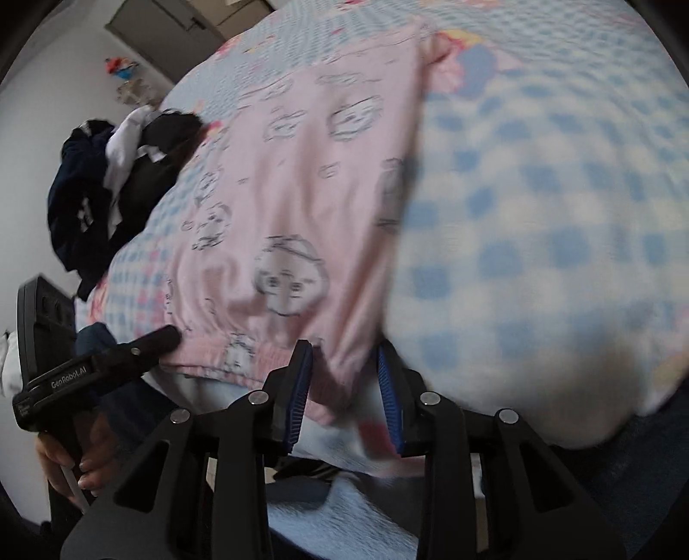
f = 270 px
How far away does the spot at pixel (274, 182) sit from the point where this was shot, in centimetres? 15.2 centimetres, roughly.
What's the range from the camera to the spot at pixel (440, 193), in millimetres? That's 109 millimetres.
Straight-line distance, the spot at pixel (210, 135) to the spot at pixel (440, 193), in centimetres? Just about 38.2 centimetres.
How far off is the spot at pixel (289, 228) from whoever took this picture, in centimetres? About 13.0 centimetres.
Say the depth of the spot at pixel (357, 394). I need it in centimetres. Approximately 11.0 centimetres.
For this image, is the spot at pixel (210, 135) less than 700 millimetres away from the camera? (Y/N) Y
